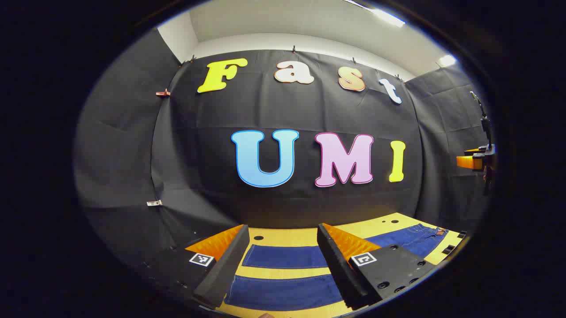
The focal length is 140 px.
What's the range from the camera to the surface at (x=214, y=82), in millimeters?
661 mm
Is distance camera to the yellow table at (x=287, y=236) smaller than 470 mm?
No
